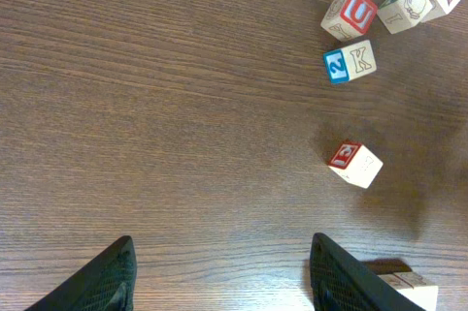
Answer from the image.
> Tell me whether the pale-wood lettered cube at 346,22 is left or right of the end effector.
right
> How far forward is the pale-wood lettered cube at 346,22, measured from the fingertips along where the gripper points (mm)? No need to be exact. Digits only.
224
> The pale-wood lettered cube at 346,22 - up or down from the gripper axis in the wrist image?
up
